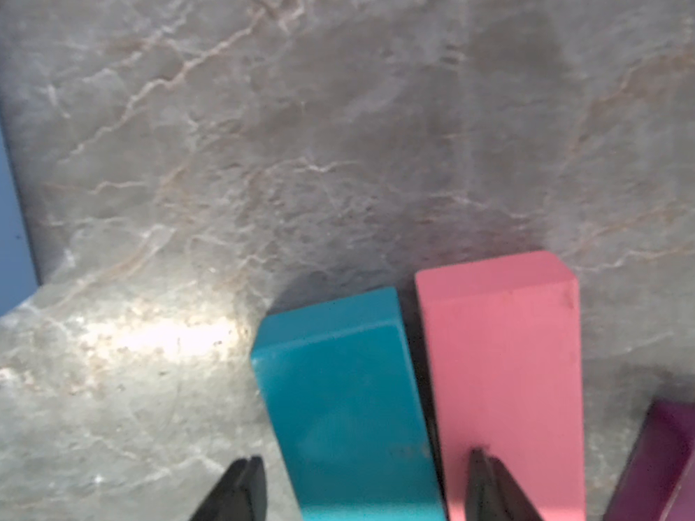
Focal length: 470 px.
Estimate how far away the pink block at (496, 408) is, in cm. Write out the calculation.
Real span ≈ 2.8 cm
Opposite edges: (436, 417), (582, 397)
Span in the image = √((582 − 436)² + (417 − 397)²) = 147 px
Distance = focal length × real span / span in the image = 470 × 2.8 / 147 = 9.0 cm
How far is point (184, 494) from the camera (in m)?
0.116
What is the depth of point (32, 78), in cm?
8.8
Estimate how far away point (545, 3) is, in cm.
8.6
